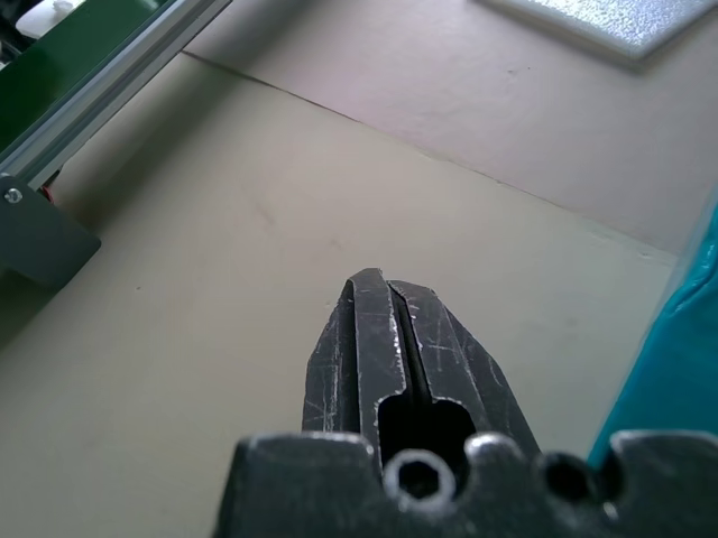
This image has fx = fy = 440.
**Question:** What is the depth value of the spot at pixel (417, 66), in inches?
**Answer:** 11.6 in

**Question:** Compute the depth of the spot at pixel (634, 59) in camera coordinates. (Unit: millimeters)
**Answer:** 246 mm

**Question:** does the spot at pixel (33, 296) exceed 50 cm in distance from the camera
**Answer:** nope

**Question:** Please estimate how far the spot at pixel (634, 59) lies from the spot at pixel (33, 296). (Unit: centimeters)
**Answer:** 37.9 cm

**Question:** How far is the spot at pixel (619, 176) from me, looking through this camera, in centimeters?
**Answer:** 21.2 cm

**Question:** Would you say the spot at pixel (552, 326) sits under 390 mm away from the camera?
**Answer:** yep

